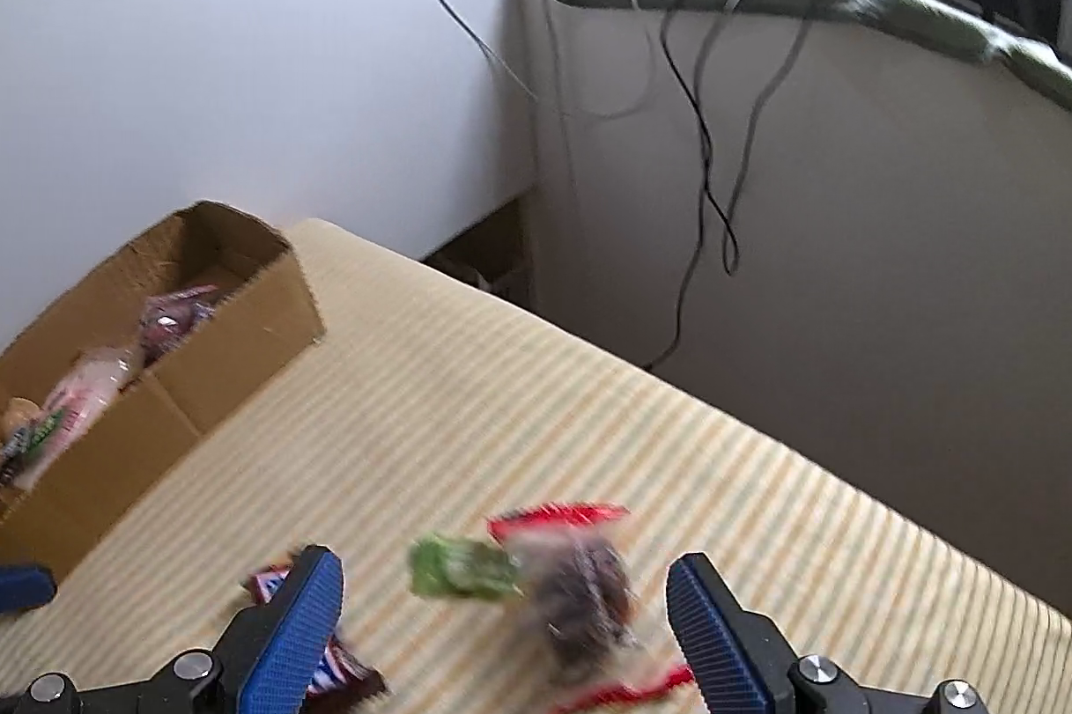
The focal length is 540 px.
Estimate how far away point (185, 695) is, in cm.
6.2
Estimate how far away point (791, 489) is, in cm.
21.2
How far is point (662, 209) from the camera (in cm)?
53.7
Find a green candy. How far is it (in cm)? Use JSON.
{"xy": [462, 566], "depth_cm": 20.8}
